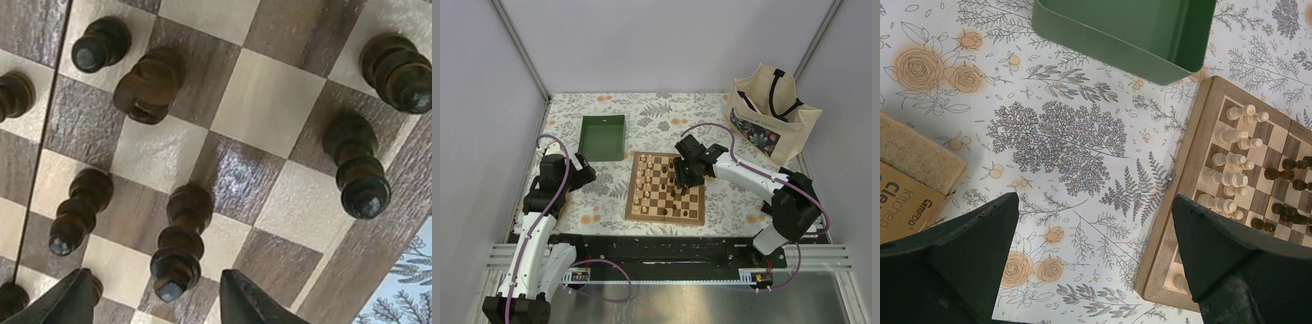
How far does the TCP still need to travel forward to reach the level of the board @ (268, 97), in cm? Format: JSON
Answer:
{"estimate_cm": 6}
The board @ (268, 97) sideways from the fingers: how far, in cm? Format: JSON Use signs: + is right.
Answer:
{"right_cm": 4}
